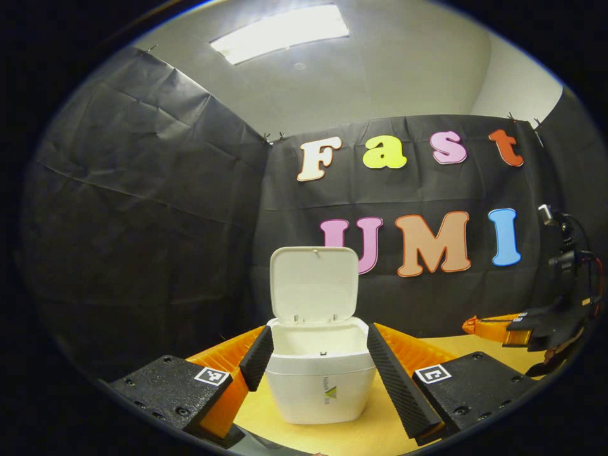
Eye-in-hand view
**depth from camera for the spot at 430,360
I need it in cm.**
around 6.8 cm

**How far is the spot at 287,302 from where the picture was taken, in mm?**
around 434 mm

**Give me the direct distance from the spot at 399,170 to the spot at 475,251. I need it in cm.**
around 56.4 cm

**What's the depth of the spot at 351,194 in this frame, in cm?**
around 96.4 cm

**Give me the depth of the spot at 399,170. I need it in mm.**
around 858 mm

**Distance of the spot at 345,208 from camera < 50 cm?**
nope

